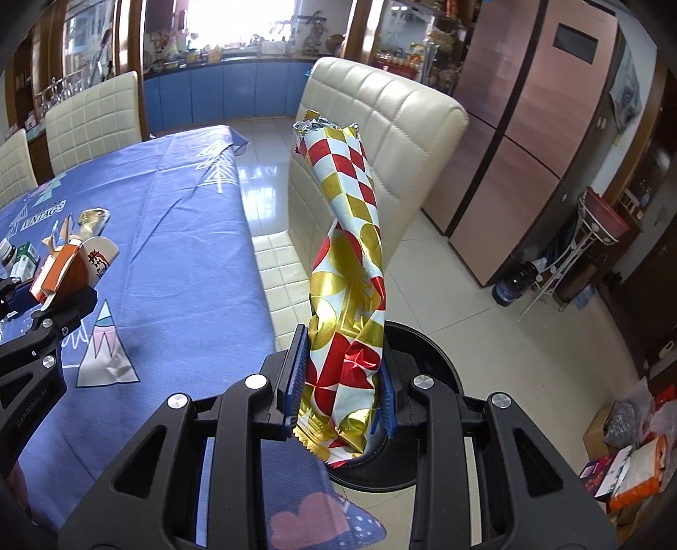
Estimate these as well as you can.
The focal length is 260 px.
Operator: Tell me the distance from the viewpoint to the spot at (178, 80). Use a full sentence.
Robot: The picture puts the spot at (178, 80) at a depth of 72 inches.
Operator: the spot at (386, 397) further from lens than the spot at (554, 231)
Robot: No
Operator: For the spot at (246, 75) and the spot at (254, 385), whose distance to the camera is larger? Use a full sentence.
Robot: Measured from the camera, the farther of the spot at (246, 75) and the spot at (254, 385) is the spot at (246, 75).
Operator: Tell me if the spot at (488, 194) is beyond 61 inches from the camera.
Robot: No
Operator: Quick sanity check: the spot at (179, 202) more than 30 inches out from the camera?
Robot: No
